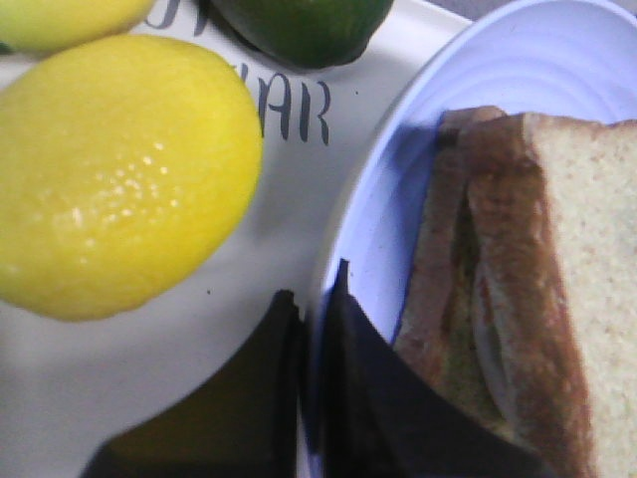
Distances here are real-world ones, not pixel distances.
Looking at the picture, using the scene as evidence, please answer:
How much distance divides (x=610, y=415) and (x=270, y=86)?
162mm

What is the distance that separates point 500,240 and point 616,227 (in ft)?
0.115

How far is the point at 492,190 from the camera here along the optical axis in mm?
139

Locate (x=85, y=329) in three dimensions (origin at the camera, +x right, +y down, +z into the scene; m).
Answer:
(-0.064, 0.031, 0.135)

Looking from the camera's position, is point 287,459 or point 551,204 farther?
point 551,204

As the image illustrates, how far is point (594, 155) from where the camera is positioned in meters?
0.141

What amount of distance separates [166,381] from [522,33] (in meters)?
0.159

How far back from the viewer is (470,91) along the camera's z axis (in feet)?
0.568

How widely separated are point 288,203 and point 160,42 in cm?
8.7

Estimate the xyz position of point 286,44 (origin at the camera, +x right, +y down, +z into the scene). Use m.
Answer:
(-0.012, -0.062, 0.175)

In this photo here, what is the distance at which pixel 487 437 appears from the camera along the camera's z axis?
0.066 meters

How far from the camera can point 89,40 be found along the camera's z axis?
0.124 metres

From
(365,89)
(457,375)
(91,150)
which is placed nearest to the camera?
(91,150)

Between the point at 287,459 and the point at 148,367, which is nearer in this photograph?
the point at 287,459

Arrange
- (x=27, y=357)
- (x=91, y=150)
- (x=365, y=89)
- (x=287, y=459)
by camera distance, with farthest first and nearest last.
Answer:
(x=365, y=89)
(x=27, y=357)
(x=91, y=150)
(x=287, y=459)

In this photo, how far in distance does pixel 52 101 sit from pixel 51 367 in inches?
2.76

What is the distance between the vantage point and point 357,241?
5.88 inches

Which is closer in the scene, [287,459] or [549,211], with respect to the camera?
[287,459]

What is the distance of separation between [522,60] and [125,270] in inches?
5.99

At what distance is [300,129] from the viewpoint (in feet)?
0.680

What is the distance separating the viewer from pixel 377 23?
0.603 feet

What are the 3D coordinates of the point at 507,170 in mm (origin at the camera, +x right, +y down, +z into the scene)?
(52, -13, 136)

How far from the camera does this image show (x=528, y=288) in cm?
12.8
